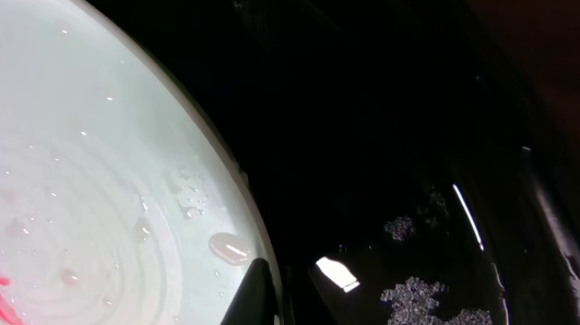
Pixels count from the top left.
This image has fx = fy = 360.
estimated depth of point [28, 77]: 9.2 cm
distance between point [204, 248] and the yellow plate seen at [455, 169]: No yellow plate in this image
